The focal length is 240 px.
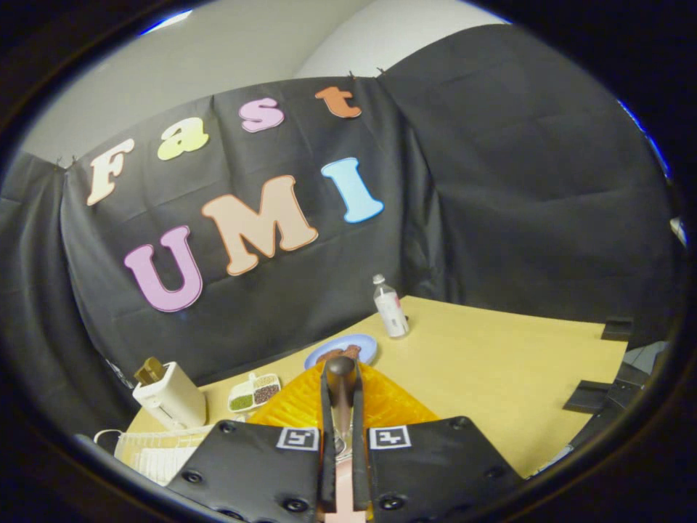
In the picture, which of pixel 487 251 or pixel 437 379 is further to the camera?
pixel 487 251

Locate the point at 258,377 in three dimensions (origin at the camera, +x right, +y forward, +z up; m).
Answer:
(-0.269, 0.592, -0.393)

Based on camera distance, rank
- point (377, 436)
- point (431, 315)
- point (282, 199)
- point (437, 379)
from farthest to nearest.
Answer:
point (282, 199) → point (431, 315) → point (437, 379) → point (377, 436)

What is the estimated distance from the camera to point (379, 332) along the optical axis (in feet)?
2.38

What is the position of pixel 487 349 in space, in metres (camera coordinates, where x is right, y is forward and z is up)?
(0.312, 0.429, -0.221)

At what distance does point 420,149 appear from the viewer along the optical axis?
1.07 metres

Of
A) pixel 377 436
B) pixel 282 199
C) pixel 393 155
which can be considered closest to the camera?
pixel 377 436

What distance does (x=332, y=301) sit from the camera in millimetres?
927

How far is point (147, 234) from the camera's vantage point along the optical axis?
0.65m

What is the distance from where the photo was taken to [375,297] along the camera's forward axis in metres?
0.64

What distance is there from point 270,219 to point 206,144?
0.49 metres

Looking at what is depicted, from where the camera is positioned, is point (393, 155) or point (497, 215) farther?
point (393, 155)

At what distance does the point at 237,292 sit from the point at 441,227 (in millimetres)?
957

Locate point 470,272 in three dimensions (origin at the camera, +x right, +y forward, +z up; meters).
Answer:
(0.607, 1.078, -0.055)

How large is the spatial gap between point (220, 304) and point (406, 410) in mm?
850

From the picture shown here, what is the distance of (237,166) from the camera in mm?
805

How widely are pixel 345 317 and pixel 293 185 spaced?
64.4 cm

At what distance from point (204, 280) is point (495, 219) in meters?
1.21

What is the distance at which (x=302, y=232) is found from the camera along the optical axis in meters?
0.90

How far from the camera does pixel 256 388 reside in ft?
1.72

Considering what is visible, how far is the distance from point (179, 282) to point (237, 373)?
1.510 feet

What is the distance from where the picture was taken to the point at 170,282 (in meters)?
0.69
